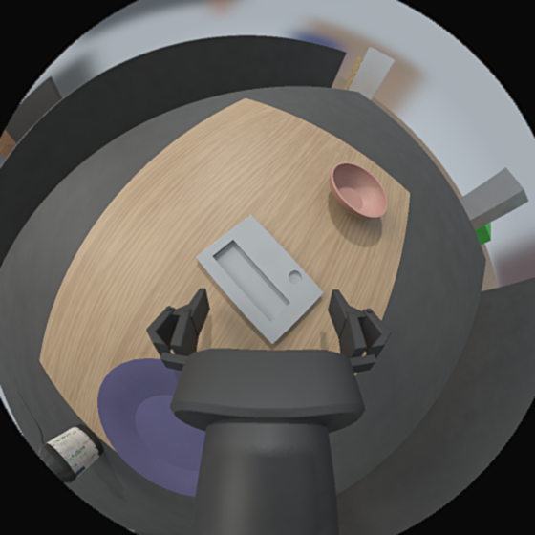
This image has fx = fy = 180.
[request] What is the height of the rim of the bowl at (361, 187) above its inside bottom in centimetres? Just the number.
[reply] 3
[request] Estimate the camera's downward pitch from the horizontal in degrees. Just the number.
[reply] 74
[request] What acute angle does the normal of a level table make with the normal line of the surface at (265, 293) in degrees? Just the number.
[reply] 0
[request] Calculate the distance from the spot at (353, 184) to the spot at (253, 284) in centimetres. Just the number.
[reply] 20
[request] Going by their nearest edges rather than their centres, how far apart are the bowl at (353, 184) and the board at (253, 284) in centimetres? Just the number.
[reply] 9
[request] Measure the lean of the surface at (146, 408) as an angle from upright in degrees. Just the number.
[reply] 90
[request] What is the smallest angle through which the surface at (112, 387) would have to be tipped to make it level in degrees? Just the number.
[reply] 23
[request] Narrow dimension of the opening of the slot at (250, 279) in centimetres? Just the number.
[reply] 3
